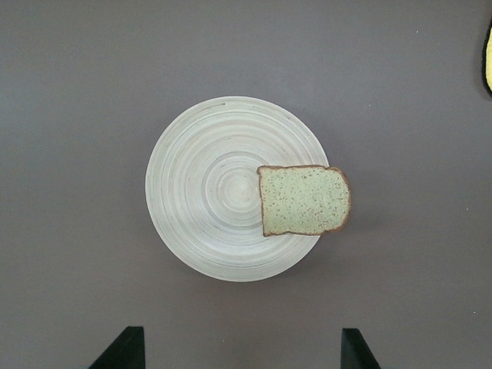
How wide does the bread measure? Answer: roughly 13.9 cm
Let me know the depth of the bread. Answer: roughly 51.8 cm
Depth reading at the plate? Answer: roughly 55.6 cm
